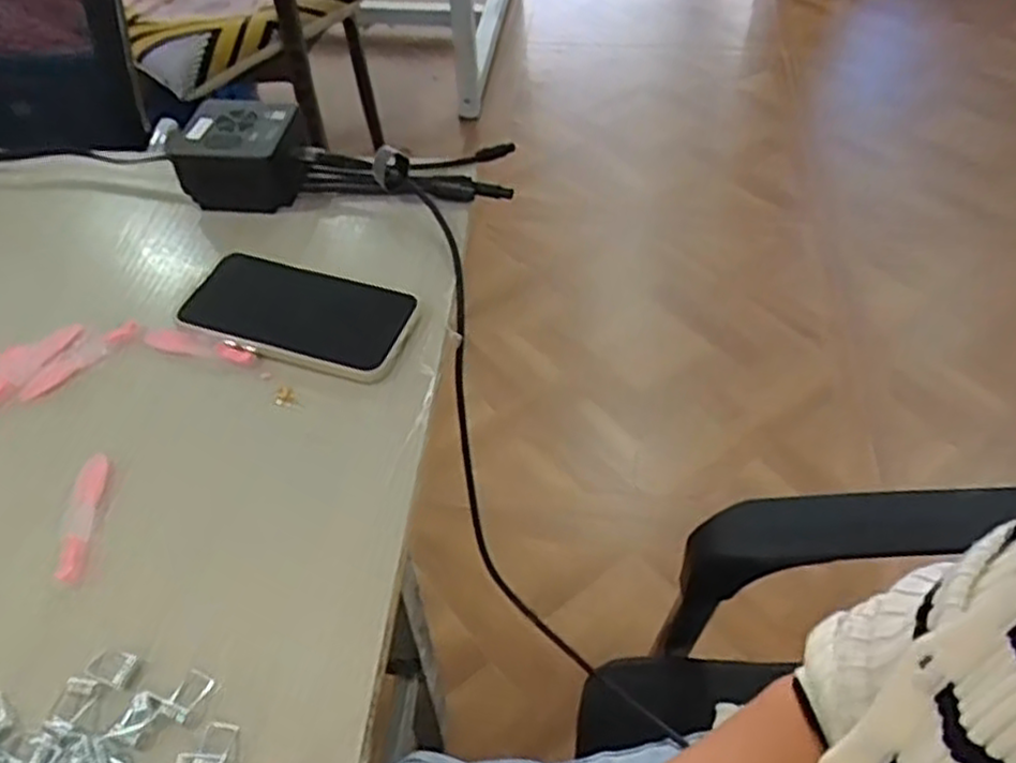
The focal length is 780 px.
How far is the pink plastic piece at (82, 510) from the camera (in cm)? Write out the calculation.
Endpoints: (99, 454), (64, 583)
True size ≈ 7.0 cm
Apparent size = sqrt((99 - 64)^2 + (583 - 454)^2) = 134 px
Distance from the camera = focal length * true size / apparent size = 780 * 7.0 / 134 = 40.7 cm
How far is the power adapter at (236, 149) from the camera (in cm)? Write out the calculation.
Endpoints: (166, 145), (307, 145)
True size ≈ 10.3 cm
Apparent size = 307 - 166 = 141 px
Distance from the camera = focal length * true size / apparent size = 780 * 10.3 / 141 = 57.0 cm
